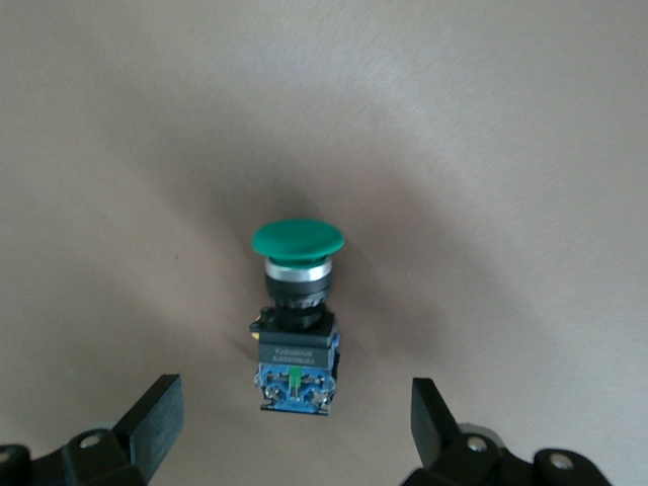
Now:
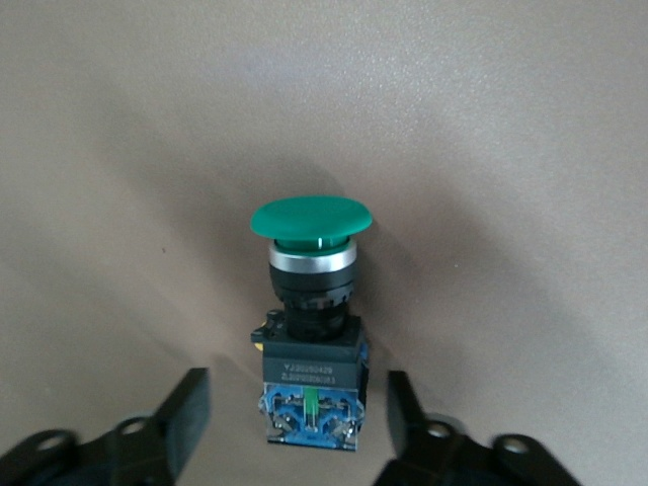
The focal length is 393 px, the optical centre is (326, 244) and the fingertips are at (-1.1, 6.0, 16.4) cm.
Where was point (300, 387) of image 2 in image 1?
[287, 366]
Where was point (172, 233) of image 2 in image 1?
[177, 229]
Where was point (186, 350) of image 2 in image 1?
[193, 331]
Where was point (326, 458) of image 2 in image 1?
[306, 420]
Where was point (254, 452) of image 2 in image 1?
[250, 414]
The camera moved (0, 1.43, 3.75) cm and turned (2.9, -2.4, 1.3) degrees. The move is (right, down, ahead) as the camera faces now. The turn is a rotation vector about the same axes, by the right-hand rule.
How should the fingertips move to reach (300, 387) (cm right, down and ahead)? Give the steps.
Same point in image 1: (287, 366)
Lens distortion: small
With the camera's turn undone = (287, 366) rotated by (-2.9, 2.4, -1.3) degrees = (306, 388)
Shift in x = 306 - 300 = 6 px, too small to triangulate
Depth by eye ~ 13.0 cm
Right of the camera = (x - centre x) * depth / focal length = (300 - 326) * 13.0 / 393 = -0.9 cm
Down from the camera = (y - centre y) * depth / focal length = (387 - 244) * 13.0 / 393 = 4.7 cm
From the fingertips = (right, down, depth) - fingertips = (-0.9, 4.7, 13.0) - (-1.1, 6.0, 16.4) = (0.2, -1.3, -3.4) cm
Would the fingertips close on that exact spot? maybe
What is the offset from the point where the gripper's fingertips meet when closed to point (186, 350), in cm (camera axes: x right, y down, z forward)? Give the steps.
Same point in image 1: (193, 331)
Lens distortion: small
With the camera's turn undone = (193, 331) rotated by (-2.9, 2.4, -1.3) degrees = (212, 354)
Shift in x = 212 - 186 = 26 px
Pixels from centre = 212 - 326 = -114 px
Depth = (focal length * move right - pixels from centre * move ahead) / shift = (393 * 0 - (-114) * 3.75) / 26 = (0 - (-427.5)) / 26 = 427.5 / 26 = 16.4 cm
Right of the camera = (x - centre x) * depth / focal length = (186 - 326) * 16.4 / 393 = -5.8 cm
Down from the camera = (y - centre y) * depth / focal length = (350 - 244) * 16.4 / 393 = 4.4 cm
From the fingertips = (right, down, depth) - fingertips = (-5.8, 4.4, 16.4) - (-1.1, 6.0, 16.4) = (-4.7, -1.6, 0.0) cm
Would the fingertips close on that exact spot? maybe
